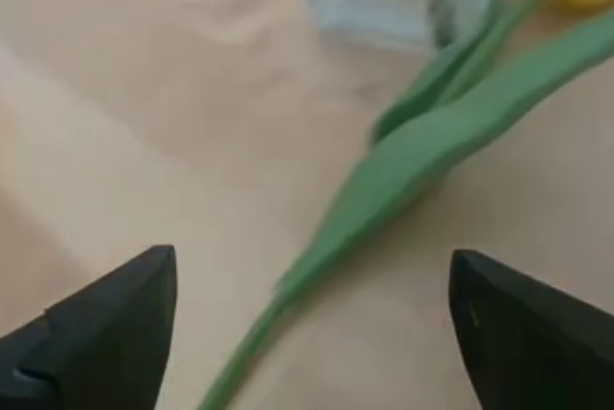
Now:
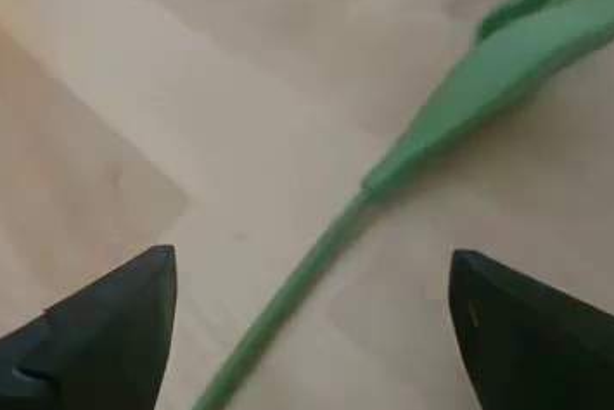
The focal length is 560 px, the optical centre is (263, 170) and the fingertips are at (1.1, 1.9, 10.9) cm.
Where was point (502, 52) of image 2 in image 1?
[398, 151]
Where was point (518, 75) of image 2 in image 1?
[415, 172]
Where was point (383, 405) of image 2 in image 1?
out of view
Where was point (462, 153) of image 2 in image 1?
[372, 248]
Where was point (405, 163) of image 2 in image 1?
[313, 268]
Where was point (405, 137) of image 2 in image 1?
[317, 237]
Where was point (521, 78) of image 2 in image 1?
[418, 176]
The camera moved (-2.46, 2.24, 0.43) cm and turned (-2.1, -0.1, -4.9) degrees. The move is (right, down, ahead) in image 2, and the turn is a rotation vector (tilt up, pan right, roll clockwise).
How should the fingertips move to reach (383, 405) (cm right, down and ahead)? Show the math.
Same point in image 1: out of view, so can't triangulate
Depth by eye ≈ 12.0 cm
Right of the camera = (x - centre x) · depth / focal length = (383 - 263) · 12.0 / 560 = 2.6 cm
Down from the camera = (y - centre y) · depth / focal length = (405 - 170) · 12.0 / 560 = 5.0 cm
Offset = (right, down, depth) - fingertips = (2.6, 5.0, 12.0) - (1.1, 1.9, 10.9) = (1.5, 3.1, 1.1) cm
If I closed now, would that point be between the fingertips? no
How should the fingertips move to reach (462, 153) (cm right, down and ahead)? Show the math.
Same point in image 1: (372, 248)
Lens distortion: small
With the camera's turn undone = (372, 248) rotated by (2.1, 0.1, 4.9) degrees = (366, 236)
Shift in x = 366 - 462 = -96 px
Pixels from centre = 366 - 263 = 103 px
Depth = (focal length · move right - pixels from centre · move ahead) / shift = (560 · (-2.46) - 103 · 0.43) / (-96) = (-1377.6 - 44.29) / (-96) = -1421.89 / (-96) = 14.8 cm
Right of the camera = (x - centre x) · depth / focal length = (462 - 263) · 14.8 / 560 = 5.3 cm
Down from the camera = (y - centre y) · depth / focal length = (153 - 170) · 14.8 / 560 = -0.4 cm
Offset = (right, down, depth) - fingertips = (5.3, -0.4, 14.8) - (1.1, 1.9, 10.9) = (4.2, -2.3, 3.9) cm
If I closed now, would that point be between the fingertips? no
